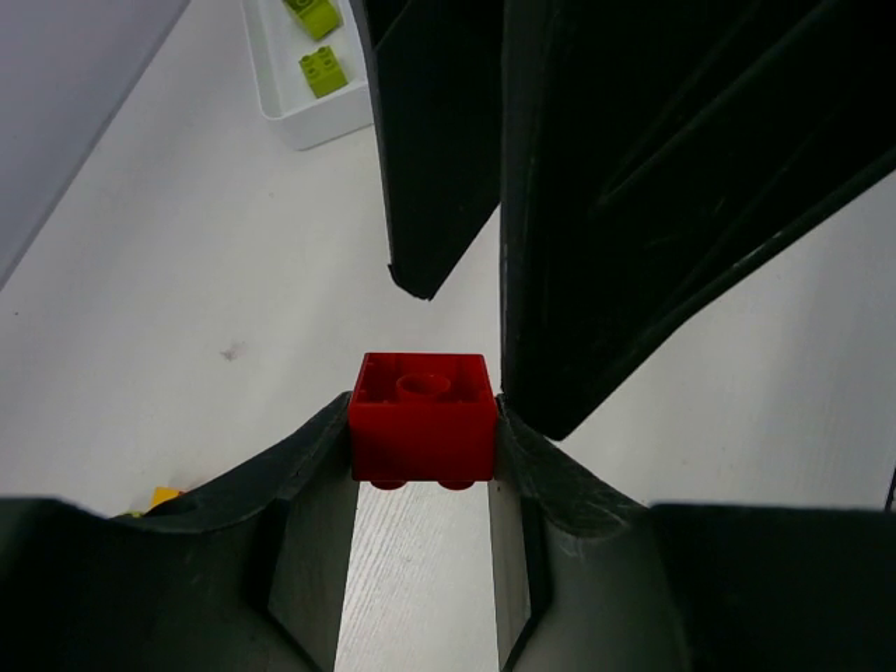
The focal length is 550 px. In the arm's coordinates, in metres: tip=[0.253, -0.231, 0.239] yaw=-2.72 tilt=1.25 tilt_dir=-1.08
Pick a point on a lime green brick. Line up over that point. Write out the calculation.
Lime green brick: pixel (325, 76)
Where the gripper would land: (422, 407)
Error right in the picture ≈ -0.139 m
Error up in the picture ≈ 0.342 m
Picture right, in the arm's axes = (cos(yaw), sin(yaw)) = (cos(-2.72), sin(-2.72)) = (-0.912, -0.409)
Picture up, in the arm's axes = (-sin(yaw), cos(yaw)) = (0.409, -0.912)
Move = error right × picture right + error up × picture up = -0.139 × (-0.912, -0.409) + 0.342 × (0.409, -0.912) = (0.267, -0.255) m
Target = tip + move = (0.253, -0.231) + (0.267, -0.255) = (0.520, -0.486) m
Distance to move = √(0.267² + (-0.255)²) = 0.369 m
Lined up before moving (within 0.02 m)? 0.369 ≥ 0.02, so no
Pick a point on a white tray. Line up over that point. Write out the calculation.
White tray: pixel (305, 119)
Where the gripper would land: (422, 407)
Error right in the picture ≈ -0.147 m
Error up in the picture ≈ 0.288 m
Picture right, in the arm's axes = (cos(yaw), sin(yaw)) = (cos(-2.72), sin(-2.72)) = (-0.912, -0.409)
Picture up, in the arm's axes = (-sin(yaw), cos(yaw)) = (0.409, -0.912)
Move = error right × picture right + error up × picture up = -0.147 × (-0.912, -0.409) + 0.288 × (0.409, -0.912) = (0.252, -0.203) m
Target = tip + move = (0.253, -0.231) + (0.252, -0.203) = (0.505, -0.434) m
Distance to move = √(0.252² + (-0.203)²) = 0.324 m
Lined up before moving (within 0.02 m)? 0.324 ≥ 0.02, so no
